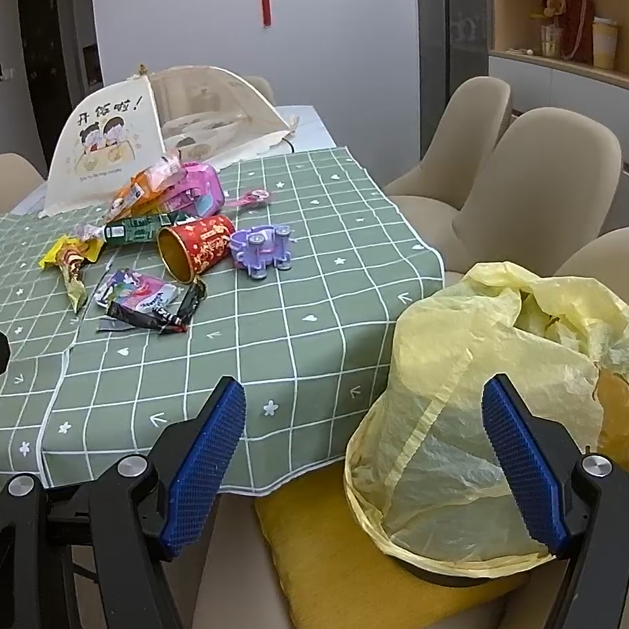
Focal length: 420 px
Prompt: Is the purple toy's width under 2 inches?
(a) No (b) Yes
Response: a

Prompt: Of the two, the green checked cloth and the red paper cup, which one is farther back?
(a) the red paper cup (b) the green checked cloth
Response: a

